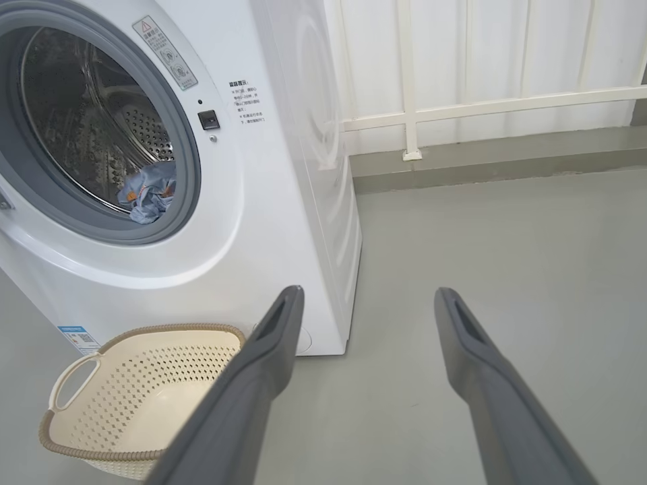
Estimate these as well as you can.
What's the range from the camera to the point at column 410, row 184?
Approx. 117.8 centimetres

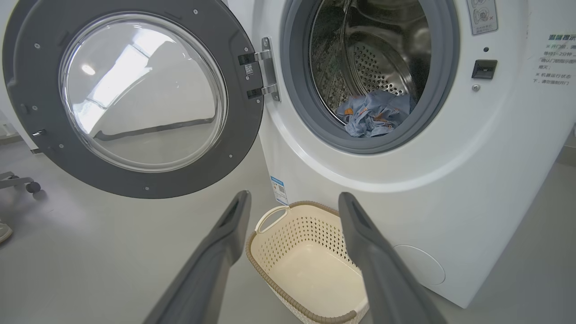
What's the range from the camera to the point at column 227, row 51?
Approx. 43.8 centimetres

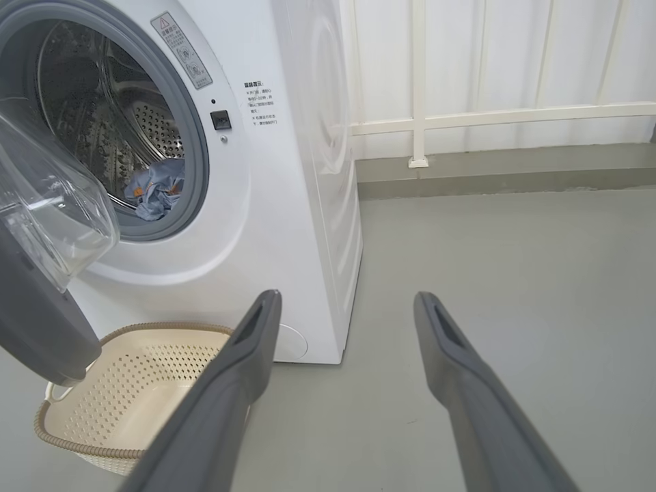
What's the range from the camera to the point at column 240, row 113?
Approx. 39.4 centimetres

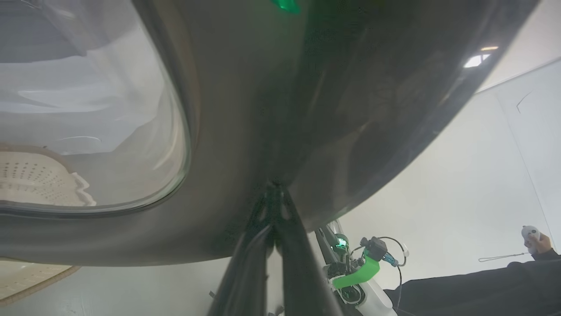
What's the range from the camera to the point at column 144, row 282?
Approx. 49.3 centimetres

